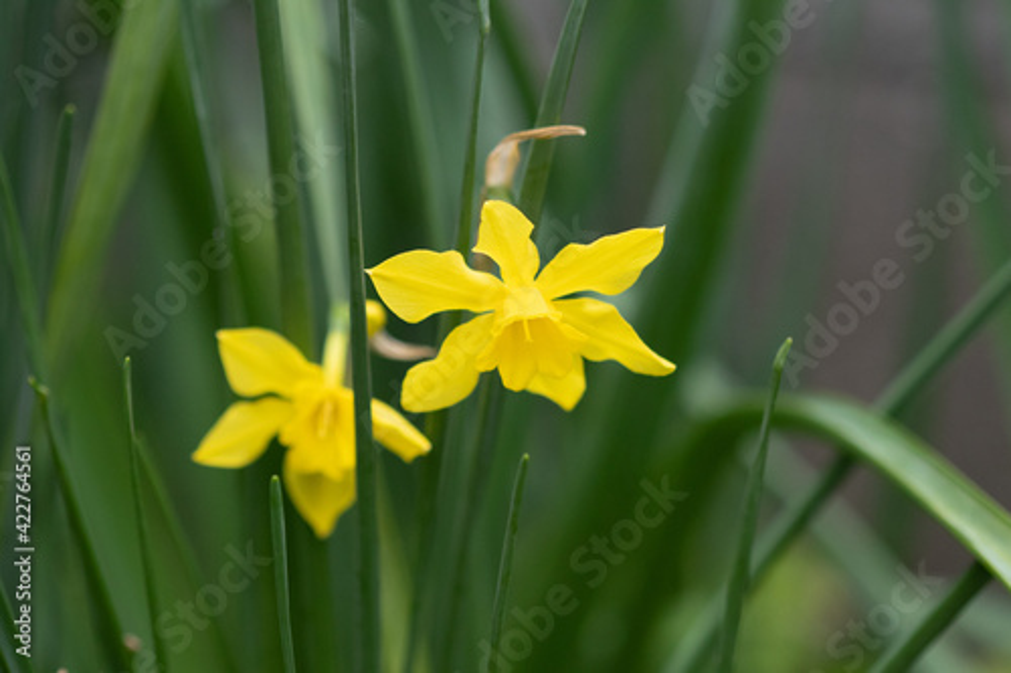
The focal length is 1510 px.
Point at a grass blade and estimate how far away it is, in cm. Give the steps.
Pixel: (144, 524)
Edge pixels: (124, 362), (164, 669)
Apparent size = √((164 - 124)² + (669 - 362)²) = 310 px
True size ≈ 5.5 cm
Depth = focal length × true size / apparent size = 1510 × 5.5 / 310 = 26.8 cm
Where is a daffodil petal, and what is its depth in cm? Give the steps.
Pixel: (433, 285)
Edge pixels: (373, 279), (504, 292)
Apparent size = √((504 - 373)² + (292 - 279)²) = 132 px
True size ≈ 2.3 cm
Depth = focal length × true size / apparent size = 1510 × 2.3 / 132 = 26.3 cm
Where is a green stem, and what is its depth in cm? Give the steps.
Pixel: (447, 324)
Edge pixels: (411, 669), (484, 3)
Apparent size = √((484 - 411)² + (669 - 3)²) = 670 px
True size ≈ 12.6 cm
Depth = focal length × true size / apparent size = 1510 × 12.6 / 670 = 28.4 cm
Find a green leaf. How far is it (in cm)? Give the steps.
Pixel: (751, 522)
Edge pixels: (722, 671), (787, 340)
Apparent size = √((787 - 722)² + (671 - 340)²) = 337 px
True size ≈ 6.2 cm
Depth = focal length × true size / apparent size = 1510 × 6.2 / 337 = 27.8 cm
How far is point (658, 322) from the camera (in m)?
0.410
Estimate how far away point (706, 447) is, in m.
0.413
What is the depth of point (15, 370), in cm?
32.0
